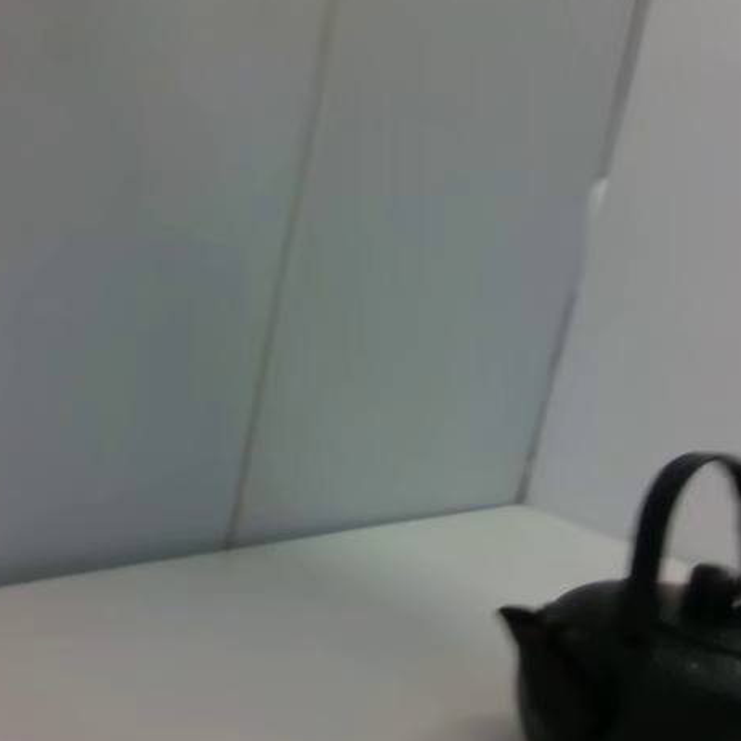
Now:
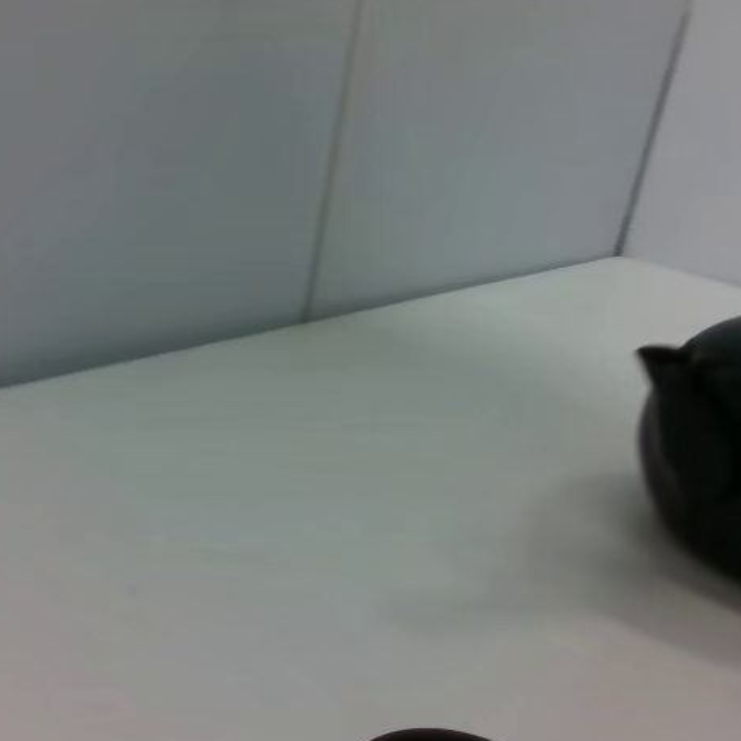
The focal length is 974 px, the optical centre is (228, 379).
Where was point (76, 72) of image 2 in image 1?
out of view
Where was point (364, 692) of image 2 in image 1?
out of view
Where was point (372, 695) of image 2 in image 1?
out of view
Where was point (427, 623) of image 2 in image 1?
out of view
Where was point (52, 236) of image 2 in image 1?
out of view
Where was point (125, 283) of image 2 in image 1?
out of view
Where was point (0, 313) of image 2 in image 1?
out of view
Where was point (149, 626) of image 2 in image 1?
out of view
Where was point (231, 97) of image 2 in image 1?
[79, 392]
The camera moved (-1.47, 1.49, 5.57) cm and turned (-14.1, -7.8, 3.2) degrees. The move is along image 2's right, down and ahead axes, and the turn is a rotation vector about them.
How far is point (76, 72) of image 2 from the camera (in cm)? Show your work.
Same point in image 1: out of view, so can't triangulate
Depth by eye ≈ 42.8 cm
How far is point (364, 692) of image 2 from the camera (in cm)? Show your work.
Same point in image 1: out of view, so can't triangulate
Depth by eye ≈ 28.2 cm
